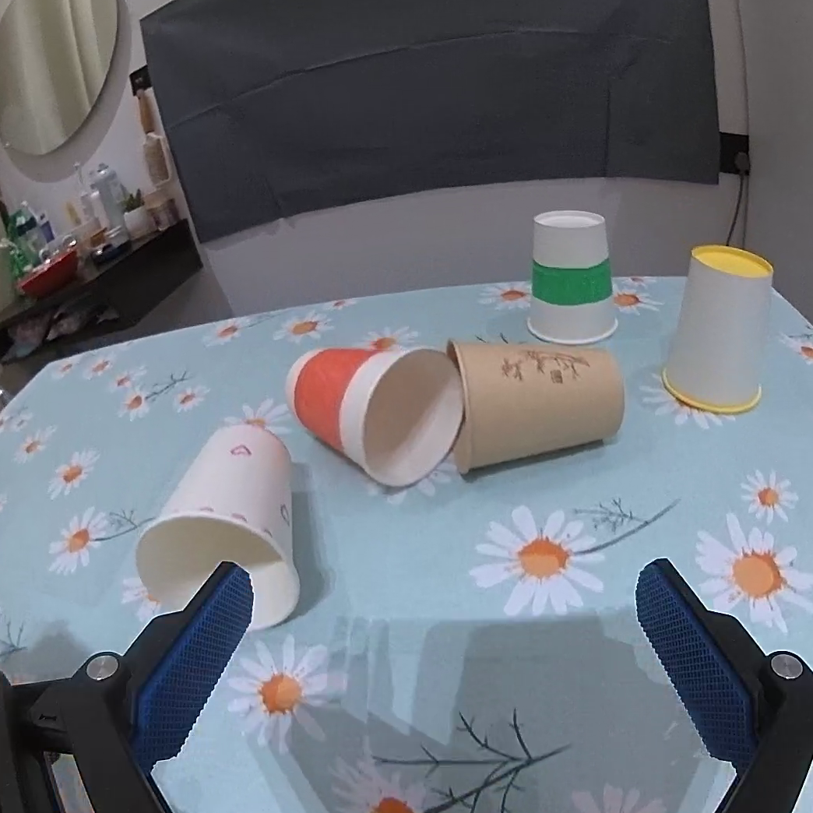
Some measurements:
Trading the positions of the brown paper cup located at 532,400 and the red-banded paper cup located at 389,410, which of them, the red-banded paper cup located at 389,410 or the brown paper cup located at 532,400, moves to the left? the brown paper cup
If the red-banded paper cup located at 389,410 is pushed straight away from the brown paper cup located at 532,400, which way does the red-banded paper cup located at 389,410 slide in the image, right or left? left
